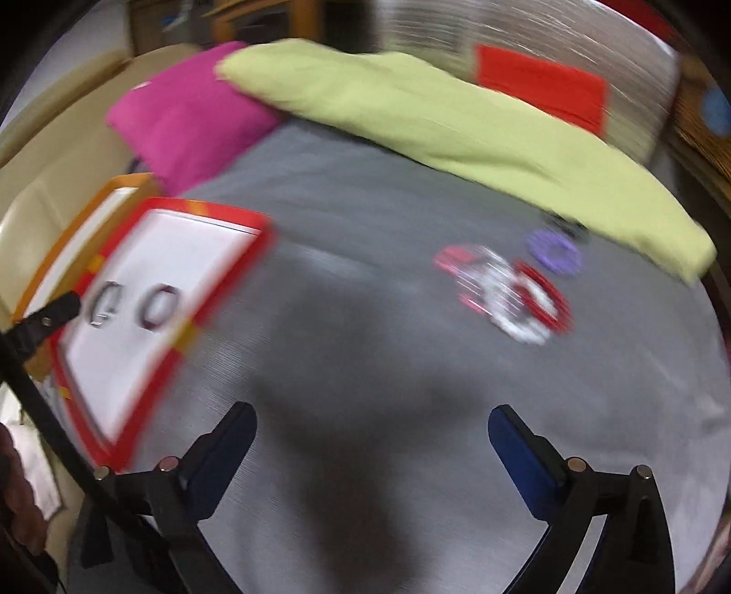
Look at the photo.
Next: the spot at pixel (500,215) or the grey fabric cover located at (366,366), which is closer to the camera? the grey fabric cover located at (366,366)
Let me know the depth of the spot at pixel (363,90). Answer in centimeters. 28.2 cm
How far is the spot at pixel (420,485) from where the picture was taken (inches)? 5.7 in
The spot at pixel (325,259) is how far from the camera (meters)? 0.241 m
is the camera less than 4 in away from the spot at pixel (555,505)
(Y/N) Y
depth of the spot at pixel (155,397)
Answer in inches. 6.3 in
